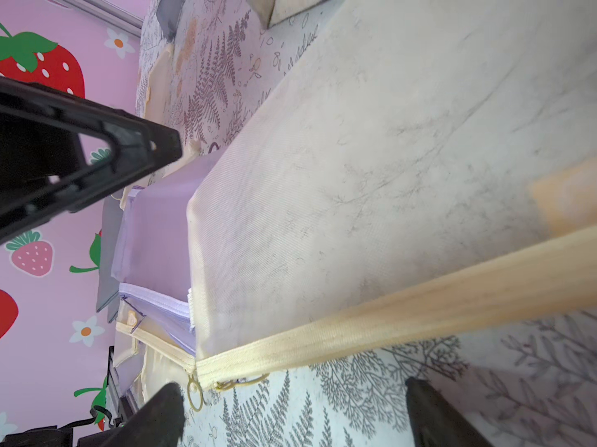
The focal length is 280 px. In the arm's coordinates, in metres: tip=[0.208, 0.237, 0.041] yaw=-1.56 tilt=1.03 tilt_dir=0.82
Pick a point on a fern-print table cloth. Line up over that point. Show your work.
Fern-print table cloth: at (572, 387)
Spot straight below the gripper: (362, 379)
Gap right in the image ≈ 0.065 m
Gap up in the image ≈ 0.012 m (measured in the arm's xy plane; from this camera angle, the point appears below the landing spot)
Image right, in the arm's axes = (cos(yaw), sin(yaw)) = (cos(-1.56), sin(-1.56)) = (0.011, -1.000)
Image up, in the arm's axes = (-sin(yaw), cos(yaw)) = (1.000, 0.011)
Move = gap right × image right + gap up × image up = 0.065 × (0.011, -1.000) + 0.012 × (1.000, 0.011) = (0.013, -0.065) m
New position = tip + move = (0.208, 0.237) + (0.013, -0.065) = (0.221, 0.172) m
Length of the move = √(0.013² + (-0.065)²) = 0.066 m
Lined up already (within 0.02 m)? 0.066 ≥ 0.02, so no
